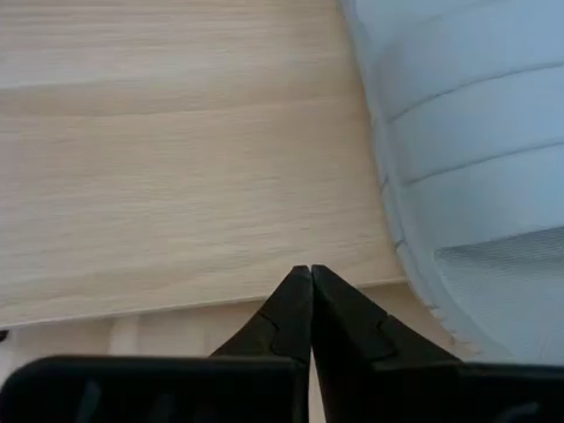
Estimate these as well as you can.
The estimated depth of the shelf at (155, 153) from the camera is 7.2 in.
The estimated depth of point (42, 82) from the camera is 7.5 in.
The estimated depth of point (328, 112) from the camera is 7.6 in.
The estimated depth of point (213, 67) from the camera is 7.8 in.
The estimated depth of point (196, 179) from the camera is 7.0 in.
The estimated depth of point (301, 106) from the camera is 7.6 in.
